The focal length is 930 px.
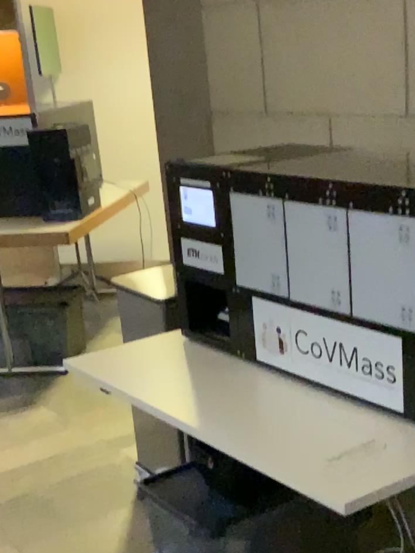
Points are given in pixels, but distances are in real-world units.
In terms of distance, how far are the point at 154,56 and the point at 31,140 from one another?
1.31 m

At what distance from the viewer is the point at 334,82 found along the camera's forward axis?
3.22 metres

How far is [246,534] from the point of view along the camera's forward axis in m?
2.49

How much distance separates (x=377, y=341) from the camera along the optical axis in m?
2.02

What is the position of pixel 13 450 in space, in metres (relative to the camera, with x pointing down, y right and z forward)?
(0.71, -0.78, 3.81)

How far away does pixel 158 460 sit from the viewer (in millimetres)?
2960

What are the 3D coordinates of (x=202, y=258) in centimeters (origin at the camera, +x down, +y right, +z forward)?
(-5, -1, 259)

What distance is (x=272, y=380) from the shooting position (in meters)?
2.30

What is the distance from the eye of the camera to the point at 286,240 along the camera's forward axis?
2.25 metres

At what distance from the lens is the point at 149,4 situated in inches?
152

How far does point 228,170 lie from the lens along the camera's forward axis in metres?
2.39

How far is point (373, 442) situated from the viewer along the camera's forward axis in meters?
1.89

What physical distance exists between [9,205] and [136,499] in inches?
105

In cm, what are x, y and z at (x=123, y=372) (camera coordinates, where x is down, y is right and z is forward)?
(25, -22, 245)
